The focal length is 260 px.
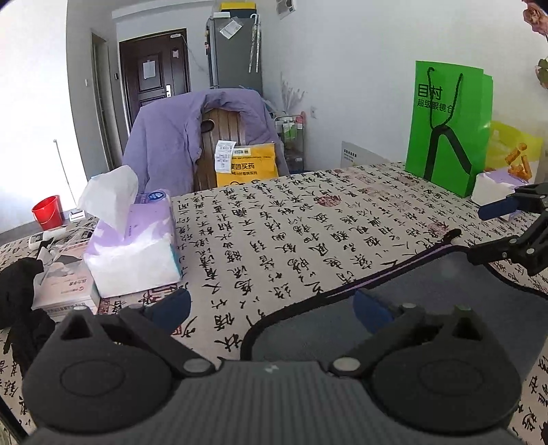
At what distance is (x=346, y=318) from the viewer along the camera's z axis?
0.208 m

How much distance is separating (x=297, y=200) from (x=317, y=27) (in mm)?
1612

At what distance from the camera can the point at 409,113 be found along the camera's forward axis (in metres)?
0.914

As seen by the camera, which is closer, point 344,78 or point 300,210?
point 300,210

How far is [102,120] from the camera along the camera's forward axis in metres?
2.707

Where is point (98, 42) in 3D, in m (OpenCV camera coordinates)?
(-2.406, -2.559, 2.190)

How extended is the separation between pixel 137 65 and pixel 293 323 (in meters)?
4.831

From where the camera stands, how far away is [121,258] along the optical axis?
226mm

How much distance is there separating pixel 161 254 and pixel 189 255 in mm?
72

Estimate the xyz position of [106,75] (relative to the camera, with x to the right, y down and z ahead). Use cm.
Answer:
(-246.8, -226.7, 269.3)

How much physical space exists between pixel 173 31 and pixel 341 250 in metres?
4.793

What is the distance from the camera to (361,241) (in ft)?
1.046

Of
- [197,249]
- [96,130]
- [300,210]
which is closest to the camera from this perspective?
[197,249]

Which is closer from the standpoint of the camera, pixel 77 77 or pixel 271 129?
pixel 271 129

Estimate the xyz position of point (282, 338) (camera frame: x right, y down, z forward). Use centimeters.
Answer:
(0.8, 8.9, 19.3)

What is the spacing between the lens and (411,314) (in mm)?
82

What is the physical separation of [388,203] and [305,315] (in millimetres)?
281

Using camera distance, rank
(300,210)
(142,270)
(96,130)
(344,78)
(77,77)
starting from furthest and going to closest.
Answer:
(96,130), (77,77), (344,78), (300,210), (142,270)

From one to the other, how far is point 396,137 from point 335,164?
24.16 inches

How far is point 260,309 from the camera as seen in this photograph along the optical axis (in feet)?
0.772

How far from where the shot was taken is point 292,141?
1.876m

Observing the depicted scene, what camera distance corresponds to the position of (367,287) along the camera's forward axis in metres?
0.239

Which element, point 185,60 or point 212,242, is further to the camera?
point 185,60
